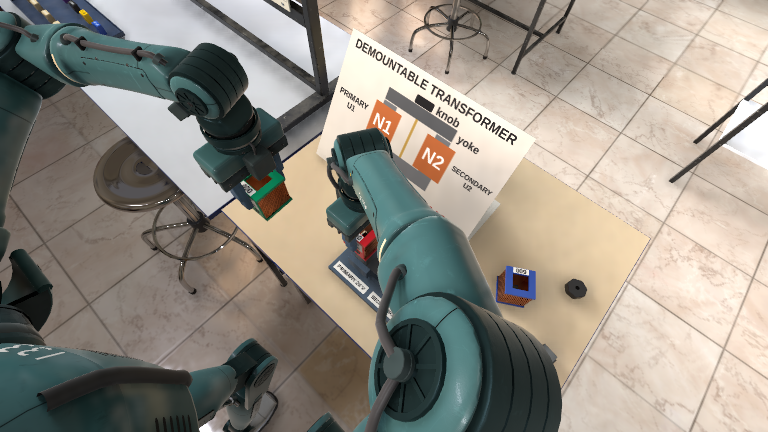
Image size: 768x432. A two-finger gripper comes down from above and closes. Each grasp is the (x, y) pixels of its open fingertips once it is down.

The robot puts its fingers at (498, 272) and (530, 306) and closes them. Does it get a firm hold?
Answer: Yes

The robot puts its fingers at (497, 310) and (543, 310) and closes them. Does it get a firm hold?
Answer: No

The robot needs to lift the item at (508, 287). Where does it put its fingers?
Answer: [[493, 281], [537, 289]]

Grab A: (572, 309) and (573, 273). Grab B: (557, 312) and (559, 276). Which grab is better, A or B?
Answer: A

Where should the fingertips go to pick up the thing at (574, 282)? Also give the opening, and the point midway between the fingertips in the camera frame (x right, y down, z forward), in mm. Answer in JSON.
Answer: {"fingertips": [[563, 279], [583, 303]], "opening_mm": 59, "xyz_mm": [390, 155, 740]}

